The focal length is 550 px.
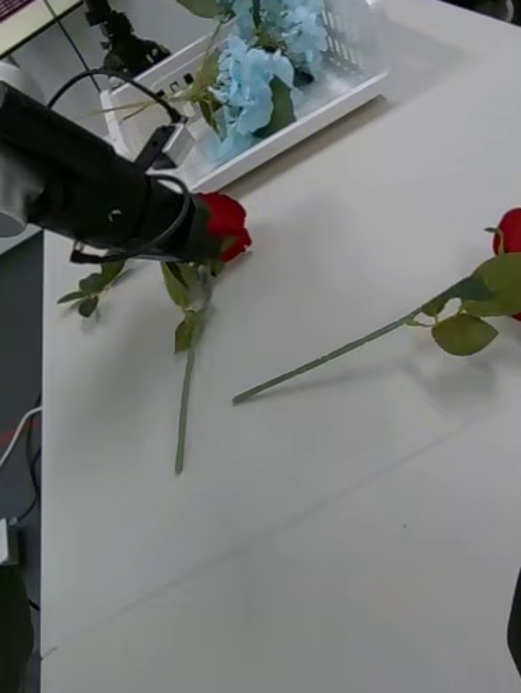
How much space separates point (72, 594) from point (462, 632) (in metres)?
0.294

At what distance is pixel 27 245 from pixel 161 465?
8.042ft

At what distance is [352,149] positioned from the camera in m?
0.665

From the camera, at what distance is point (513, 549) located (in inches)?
13.25

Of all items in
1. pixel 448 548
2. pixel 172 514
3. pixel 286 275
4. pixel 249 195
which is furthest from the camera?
pixel 249 195

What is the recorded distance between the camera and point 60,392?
0.610 metres

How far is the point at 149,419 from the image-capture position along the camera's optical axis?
1.730 ft

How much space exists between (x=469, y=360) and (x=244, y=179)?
16.65 inches

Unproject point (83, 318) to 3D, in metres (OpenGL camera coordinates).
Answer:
(-0.219, 0.035, -0.680)

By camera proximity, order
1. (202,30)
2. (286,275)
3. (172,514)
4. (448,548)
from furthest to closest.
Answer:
(202,30), (286,275), (172,514), (448,548)

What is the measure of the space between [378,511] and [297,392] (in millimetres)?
126

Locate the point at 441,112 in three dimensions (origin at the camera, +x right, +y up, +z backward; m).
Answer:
(0.216, 0.278, -0.636)

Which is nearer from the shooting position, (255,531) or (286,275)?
(255,531)

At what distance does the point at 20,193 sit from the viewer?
1.315 ft

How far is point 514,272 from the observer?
379mm

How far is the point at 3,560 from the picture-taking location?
55.56 inches

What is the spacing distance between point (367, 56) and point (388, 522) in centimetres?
59.9

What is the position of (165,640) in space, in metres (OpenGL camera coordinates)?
(-0.065, -0.203, -0.392)

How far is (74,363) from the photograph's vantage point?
24.87 inches

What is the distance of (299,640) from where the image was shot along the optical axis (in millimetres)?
356

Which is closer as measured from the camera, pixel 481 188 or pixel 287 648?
pixel 287 648

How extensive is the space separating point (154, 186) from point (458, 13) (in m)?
0.586

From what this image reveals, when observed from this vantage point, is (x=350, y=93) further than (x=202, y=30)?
No
